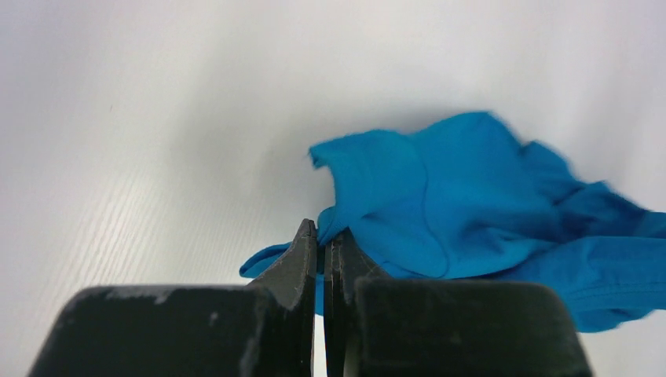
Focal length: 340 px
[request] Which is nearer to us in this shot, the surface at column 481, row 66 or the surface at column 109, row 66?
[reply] the surface at column 109, row 66
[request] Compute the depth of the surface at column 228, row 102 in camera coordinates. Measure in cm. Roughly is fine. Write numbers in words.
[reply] twenty-nine centimetres
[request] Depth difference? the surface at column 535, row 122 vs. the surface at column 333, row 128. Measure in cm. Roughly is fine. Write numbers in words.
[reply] six centimetres
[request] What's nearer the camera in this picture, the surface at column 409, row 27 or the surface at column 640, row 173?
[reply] the surface at column 409, row 27
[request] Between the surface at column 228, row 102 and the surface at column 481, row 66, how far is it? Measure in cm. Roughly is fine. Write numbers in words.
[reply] twenty-six centimetres
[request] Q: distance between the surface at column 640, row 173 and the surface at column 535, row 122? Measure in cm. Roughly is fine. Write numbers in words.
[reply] seventeen centimetres
